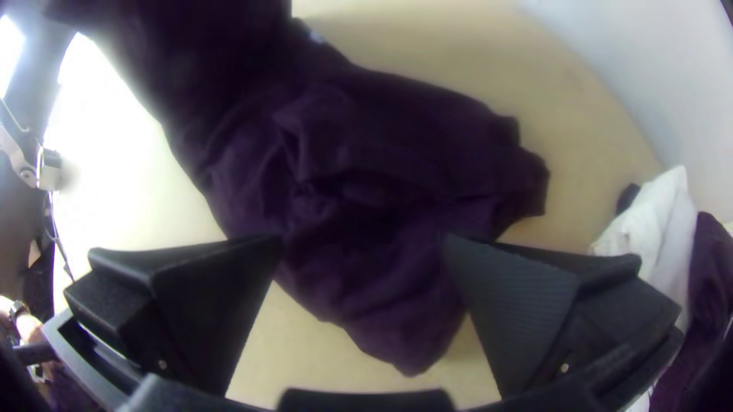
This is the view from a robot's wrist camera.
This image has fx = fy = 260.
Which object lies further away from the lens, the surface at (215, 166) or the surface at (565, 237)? the surface at (565, 237)
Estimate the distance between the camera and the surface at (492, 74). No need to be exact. 23 centimeters
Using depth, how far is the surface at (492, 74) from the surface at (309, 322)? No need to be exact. 29 centimeters
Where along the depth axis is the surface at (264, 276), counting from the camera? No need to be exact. 9 centimeters
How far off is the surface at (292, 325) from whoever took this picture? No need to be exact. 19 centimeters
